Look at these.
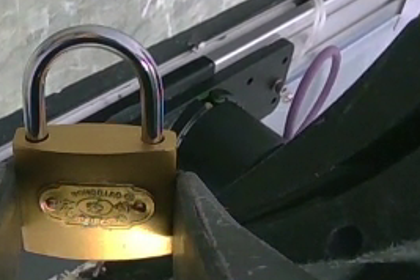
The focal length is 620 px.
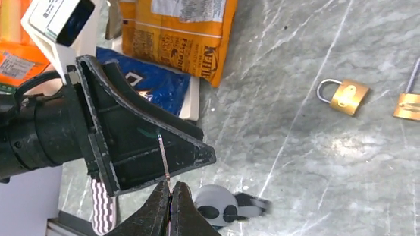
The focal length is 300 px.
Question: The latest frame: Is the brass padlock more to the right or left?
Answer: right

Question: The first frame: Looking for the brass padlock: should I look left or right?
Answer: left

